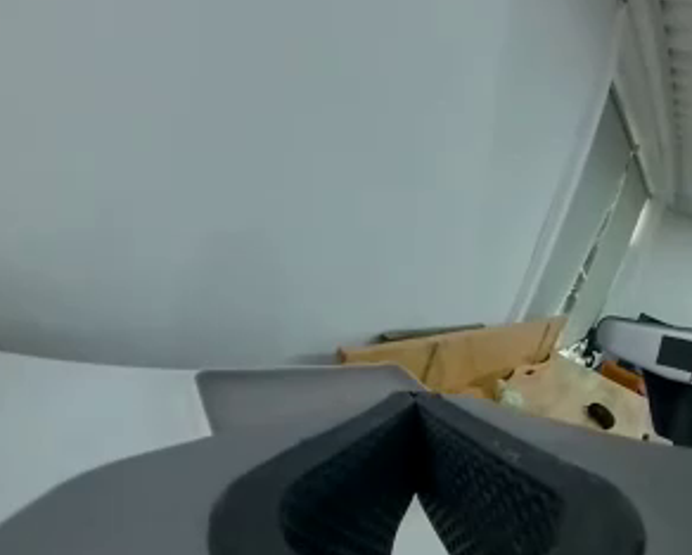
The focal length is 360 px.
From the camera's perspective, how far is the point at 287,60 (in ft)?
1.76

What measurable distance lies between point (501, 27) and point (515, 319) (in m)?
1.25

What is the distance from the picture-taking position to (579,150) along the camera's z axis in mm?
1347

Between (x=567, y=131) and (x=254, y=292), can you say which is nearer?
(x=254, y=292)

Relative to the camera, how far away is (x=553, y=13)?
0.86m

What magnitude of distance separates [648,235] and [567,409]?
403.6cm

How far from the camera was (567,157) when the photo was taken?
4.343 feet

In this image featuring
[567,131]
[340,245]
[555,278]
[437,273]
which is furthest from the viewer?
[555,278]

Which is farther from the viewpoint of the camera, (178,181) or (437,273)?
(437,273)

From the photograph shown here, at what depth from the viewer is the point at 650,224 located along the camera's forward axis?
374.9 cm

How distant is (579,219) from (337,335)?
2.11 metres

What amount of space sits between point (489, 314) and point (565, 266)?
136.6cm

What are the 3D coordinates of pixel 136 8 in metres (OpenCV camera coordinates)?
(-0.306, -0.355, 0.385)

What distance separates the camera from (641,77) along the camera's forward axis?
160.1 cm

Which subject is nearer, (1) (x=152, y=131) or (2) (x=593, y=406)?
(1) (x=152, y=131)

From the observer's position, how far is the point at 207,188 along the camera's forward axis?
56.7 centimetres

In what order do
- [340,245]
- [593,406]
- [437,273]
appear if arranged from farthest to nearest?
1. [593,406]
2. [437,273]
3. [340,245]

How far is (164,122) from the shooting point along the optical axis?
0.48m

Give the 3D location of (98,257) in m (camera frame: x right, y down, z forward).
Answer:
(-0.385, -0.021, 0.514)

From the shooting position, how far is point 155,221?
542mm

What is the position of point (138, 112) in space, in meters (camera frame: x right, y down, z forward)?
(-0.307, -0.226, 0.457)

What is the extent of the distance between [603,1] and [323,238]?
63.95 inches

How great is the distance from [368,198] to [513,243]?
31.36 inches
